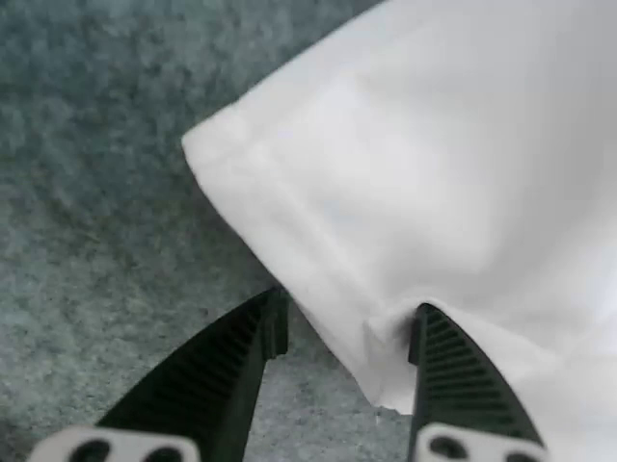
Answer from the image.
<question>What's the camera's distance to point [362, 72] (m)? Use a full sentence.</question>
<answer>Measured from the camera, point [362, 72] is 0.093 metres away.</answer>
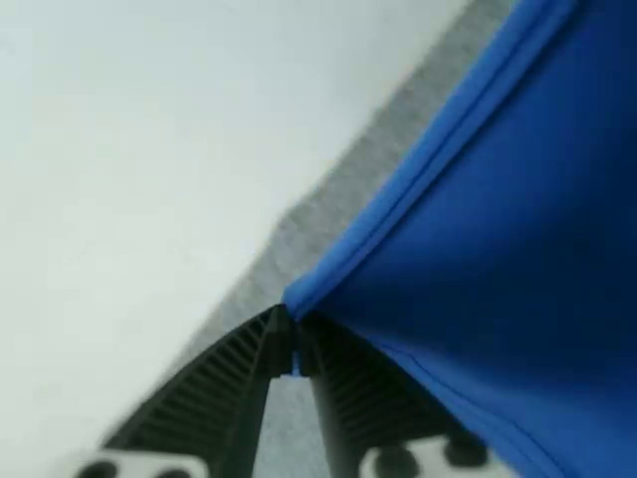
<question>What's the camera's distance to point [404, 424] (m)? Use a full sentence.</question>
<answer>Measured from the camera, point [404, 424] is 0.086 metres away.</answer>
